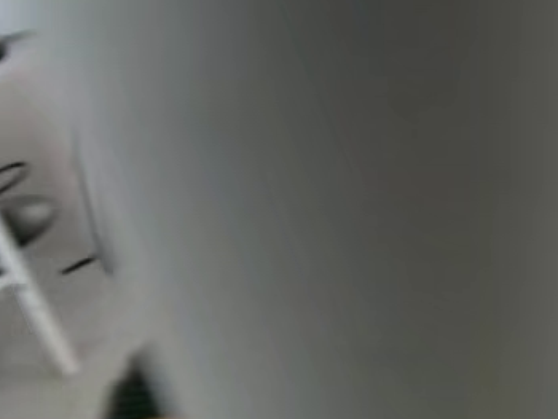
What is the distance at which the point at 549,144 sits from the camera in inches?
1.79

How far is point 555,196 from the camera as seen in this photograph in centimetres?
4.7

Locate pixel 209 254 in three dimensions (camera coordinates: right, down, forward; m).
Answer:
(-0.006, 0.004, 0.055)

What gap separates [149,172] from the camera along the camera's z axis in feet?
0.177

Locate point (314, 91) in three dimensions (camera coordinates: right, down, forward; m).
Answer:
(0.003, -0.008, 0.045)

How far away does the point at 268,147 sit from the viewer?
1.92 inches

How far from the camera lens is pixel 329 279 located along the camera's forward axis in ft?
0.175

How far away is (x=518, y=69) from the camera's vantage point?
1.67 inches

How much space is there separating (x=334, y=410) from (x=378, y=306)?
13 mm

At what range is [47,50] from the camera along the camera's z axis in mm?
52

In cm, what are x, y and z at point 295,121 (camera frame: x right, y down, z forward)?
(0.1, -0.6, 4.7)

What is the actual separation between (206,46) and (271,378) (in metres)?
0.031

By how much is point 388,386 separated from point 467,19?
0.034 metres

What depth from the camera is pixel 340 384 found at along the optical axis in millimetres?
60

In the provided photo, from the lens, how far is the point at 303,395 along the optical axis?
0.061 meters
